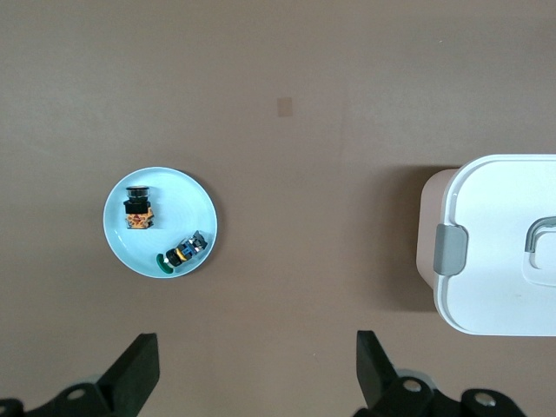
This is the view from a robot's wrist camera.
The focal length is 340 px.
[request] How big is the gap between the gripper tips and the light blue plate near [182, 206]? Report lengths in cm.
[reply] 43 centimeters
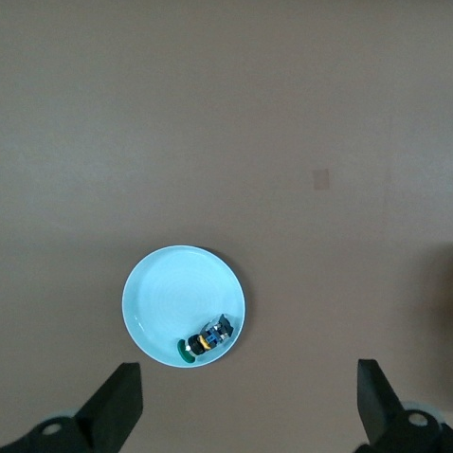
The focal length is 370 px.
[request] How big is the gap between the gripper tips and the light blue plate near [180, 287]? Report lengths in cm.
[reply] 41 centimeters
